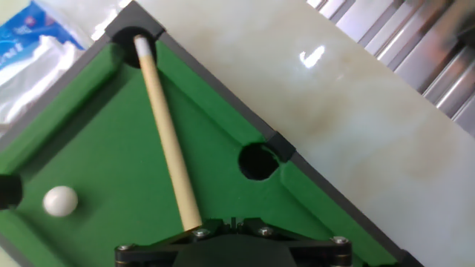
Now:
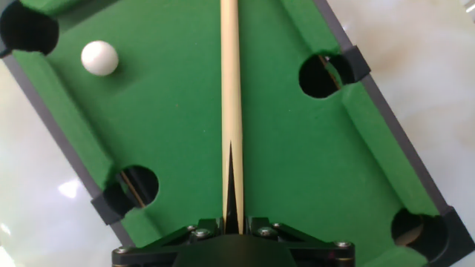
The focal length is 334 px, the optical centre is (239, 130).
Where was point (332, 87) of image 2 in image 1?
[272, 165]
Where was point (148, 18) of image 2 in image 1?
[96, 152]
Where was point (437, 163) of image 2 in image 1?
[395, 200]
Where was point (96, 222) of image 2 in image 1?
out of view
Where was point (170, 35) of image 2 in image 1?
[118, 162]
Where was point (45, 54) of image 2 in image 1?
[14, 207]
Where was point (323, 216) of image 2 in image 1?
out of view
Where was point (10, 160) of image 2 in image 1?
out of view
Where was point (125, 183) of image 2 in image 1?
out of view
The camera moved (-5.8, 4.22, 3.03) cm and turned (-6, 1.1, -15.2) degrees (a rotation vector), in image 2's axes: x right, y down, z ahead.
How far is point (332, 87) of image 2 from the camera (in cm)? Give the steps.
In image 1: (272, 165)
Lens distortion: small
With the camera's turn undone = (272, 165) rotated by (6, -1.1, 15.2) degrees = (260, 137)
Shift in x = 260 - 332 = -72 px
Pixels from centre = 260 - 239 = 21 px
Depth = (focal length * move right - pixels from centre * move ahead) / shift = (334 * (-5.8) - 21 * 3.03) / (-72) = (-1937.2 - 63.63) / (-72) = -2000.83 / (-72) = 27.8 cm
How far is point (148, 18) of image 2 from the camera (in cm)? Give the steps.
In image 1: (96, 152)
Lens distortion: small
With the camera's turn undone = (96, 152) rotated by (6, -1.1, 15.2) degrees = (92, 78)
Shift in y = 78 - 18 = 60 px
Pixels from centre = 78 - 130 = -52 px
Depth = (focal length * move down - pixels from centre * move ahead) / shift = (334 * 4.22 - (-52) * 3.03) / 60 = (1409.48 - (-157.56)) / 60 = 1567.04 / 60 = 26.1 cm
